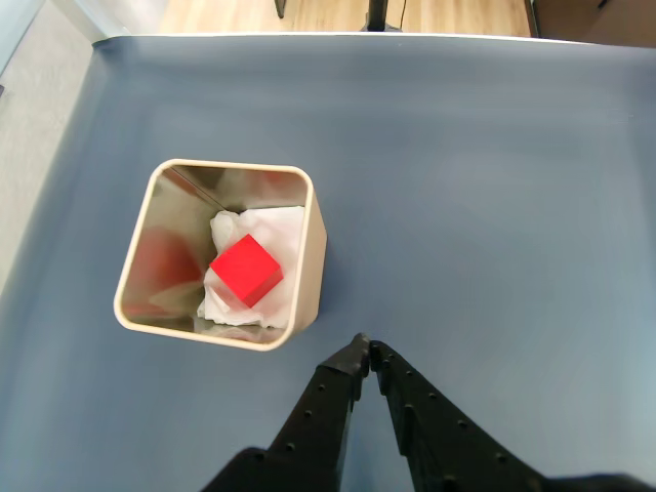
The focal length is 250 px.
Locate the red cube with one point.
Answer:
(245,271)

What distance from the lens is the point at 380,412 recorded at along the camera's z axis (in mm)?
212

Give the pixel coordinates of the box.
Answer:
[313,246]

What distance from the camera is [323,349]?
0.749 feet

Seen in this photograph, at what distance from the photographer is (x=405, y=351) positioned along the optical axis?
0.224 metres

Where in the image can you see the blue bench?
(492, 185)

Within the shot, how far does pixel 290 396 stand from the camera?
22.1 centimetres
